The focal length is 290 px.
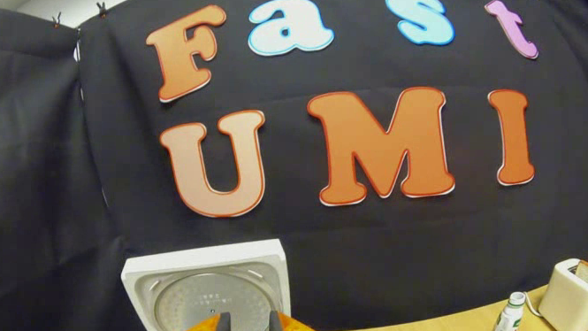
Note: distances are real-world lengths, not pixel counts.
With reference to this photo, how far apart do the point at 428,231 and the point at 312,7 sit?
0.745m

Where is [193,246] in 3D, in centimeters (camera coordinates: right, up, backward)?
(-32.0, -29.3, -83.0)

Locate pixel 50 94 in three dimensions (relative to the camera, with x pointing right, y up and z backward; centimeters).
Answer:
(-77.2, 31.3, -65.5)

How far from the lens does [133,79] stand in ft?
2.633

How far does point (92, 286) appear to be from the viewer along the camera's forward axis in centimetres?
63.1

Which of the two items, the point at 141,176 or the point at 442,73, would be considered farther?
the point at 141,176

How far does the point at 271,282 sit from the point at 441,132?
57.2 centimetres

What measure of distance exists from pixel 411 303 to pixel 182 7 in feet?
4.142

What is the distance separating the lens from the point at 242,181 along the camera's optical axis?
2.437ft

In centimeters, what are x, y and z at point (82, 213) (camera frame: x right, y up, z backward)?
(-65.7, -15.3, -69.4)

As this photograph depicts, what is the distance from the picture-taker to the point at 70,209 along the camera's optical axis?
644 millimetres

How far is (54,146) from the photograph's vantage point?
24.88 inches

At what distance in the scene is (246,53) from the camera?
728 mm

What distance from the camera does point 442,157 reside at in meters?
0.650

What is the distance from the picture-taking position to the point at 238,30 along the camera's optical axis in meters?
0.732

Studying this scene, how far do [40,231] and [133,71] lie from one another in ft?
2.129

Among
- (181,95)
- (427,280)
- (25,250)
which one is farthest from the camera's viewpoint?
(181,95)

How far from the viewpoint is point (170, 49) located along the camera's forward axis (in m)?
0.772

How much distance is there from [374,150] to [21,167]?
91.8 centimetres

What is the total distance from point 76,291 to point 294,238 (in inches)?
26.37

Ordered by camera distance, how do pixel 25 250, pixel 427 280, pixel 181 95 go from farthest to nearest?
pixel 181 95 → pixel 427 280 → pixel 25 250

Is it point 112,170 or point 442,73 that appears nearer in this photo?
point 442,73
